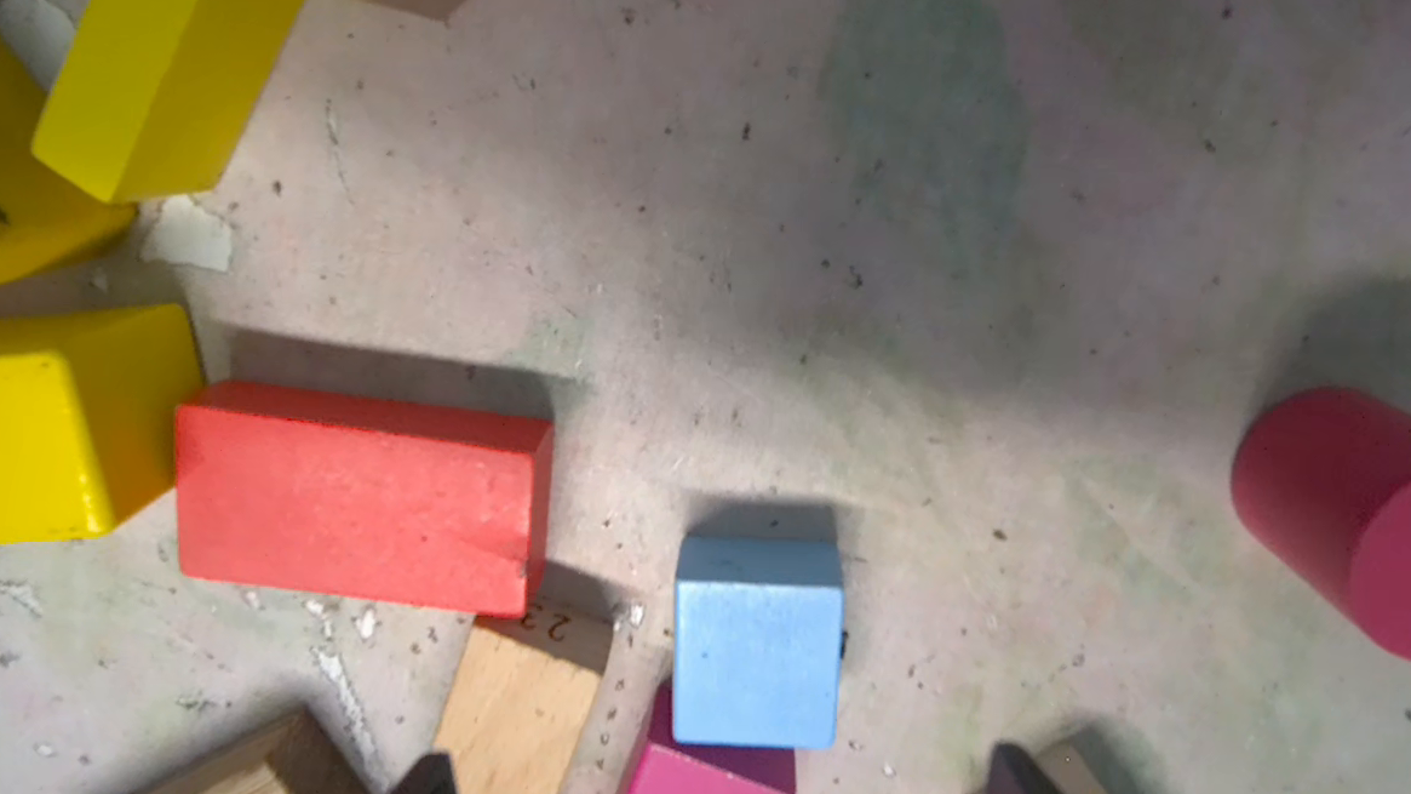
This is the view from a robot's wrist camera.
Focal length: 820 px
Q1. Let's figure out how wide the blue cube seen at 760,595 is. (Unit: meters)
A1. Close to 0.028 meters.

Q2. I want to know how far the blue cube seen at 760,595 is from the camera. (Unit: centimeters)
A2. Looks like 13.6 centimeters.

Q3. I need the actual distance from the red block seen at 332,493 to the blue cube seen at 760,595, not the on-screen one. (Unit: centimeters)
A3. My estimate is 7.2 centimeters.

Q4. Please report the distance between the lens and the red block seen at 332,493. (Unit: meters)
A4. Close to 0.135 meters.

